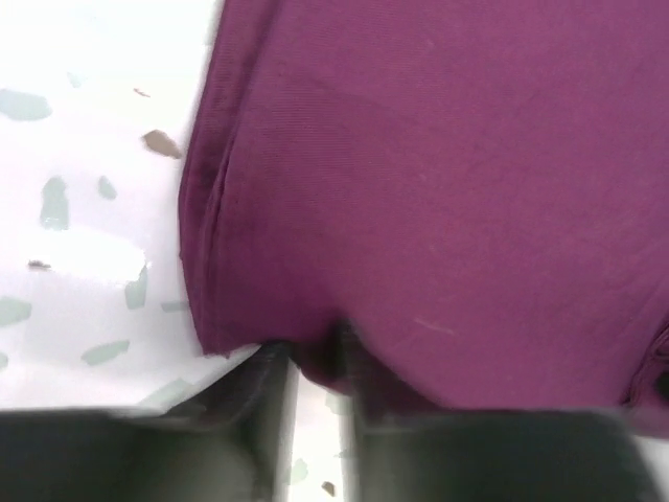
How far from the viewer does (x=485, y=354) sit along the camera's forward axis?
0.179 metres

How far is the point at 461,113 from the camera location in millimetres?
144

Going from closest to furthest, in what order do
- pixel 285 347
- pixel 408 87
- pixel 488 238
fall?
pixel 285 347
pixel 408 87
pixel 488 238

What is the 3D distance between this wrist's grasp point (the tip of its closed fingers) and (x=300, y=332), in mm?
8

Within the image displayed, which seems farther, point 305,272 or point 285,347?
point 305,272

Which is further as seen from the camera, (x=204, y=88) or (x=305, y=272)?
(x=305, y=272)

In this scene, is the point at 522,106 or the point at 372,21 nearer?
the point at 372,21

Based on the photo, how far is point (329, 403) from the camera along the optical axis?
166mm

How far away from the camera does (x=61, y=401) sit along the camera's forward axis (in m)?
0.134

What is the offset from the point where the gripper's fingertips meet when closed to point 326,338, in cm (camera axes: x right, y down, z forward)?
(0.3, 0.7, 0.6)

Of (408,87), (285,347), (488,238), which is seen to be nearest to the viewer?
(285,347)

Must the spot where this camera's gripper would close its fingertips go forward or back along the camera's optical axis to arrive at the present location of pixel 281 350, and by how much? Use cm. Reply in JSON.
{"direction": "back", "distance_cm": 4.0}

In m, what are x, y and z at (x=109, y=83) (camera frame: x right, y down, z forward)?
(-0.065, -0.048, 0.113)

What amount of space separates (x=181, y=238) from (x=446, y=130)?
0.321 ft

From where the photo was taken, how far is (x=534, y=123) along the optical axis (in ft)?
0.503

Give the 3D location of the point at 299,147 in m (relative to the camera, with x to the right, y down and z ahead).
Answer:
(-0.014, -0.034, 0.132)

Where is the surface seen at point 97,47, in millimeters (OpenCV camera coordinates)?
(-66, -56, 110)

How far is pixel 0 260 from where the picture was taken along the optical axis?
0.117 metres

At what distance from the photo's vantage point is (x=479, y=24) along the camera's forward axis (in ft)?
0.450

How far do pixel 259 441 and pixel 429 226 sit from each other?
107mm

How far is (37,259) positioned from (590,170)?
20.1 centimetres

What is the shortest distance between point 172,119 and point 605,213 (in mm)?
173

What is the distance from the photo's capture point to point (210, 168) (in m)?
0.125

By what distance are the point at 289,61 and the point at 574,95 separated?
11.0cm

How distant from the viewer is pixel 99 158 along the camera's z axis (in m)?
0.117

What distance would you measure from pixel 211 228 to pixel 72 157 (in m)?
0.043

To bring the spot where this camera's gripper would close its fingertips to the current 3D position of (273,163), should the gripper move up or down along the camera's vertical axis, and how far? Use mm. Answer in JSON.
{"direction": "up", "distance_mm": 53}
